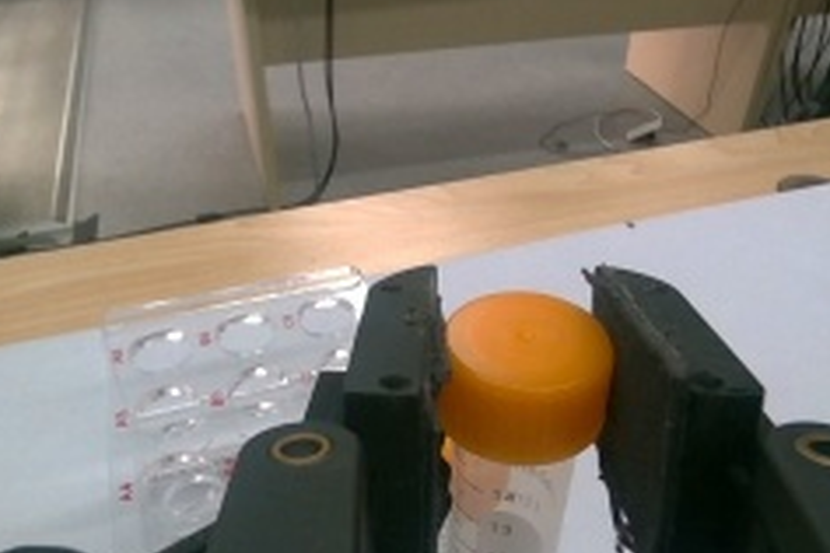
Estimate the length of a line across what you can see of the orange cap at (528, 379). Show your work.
True size ≈ 1.9 cm
Endpoints: (454, 369), (607, 390)
Apparent size = sqrt((607 - 454)^2 + (390 - 369)^2) = 154 px
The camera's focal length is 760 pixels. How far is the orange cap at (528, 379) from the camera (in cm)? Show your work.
Distance = focal length * true size / apparent size = 760 * 1.9 / 154 = 9.4 cm
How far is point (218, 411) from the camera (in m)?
0.196
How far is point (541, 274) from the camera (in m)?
0.359
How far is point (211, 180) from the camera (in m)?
1.744
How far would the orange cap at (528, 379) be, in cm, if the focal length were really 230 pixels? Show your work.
Distance = focal length * true size / apparent size = 230 * 1.9 / 154 = 2.8 cm
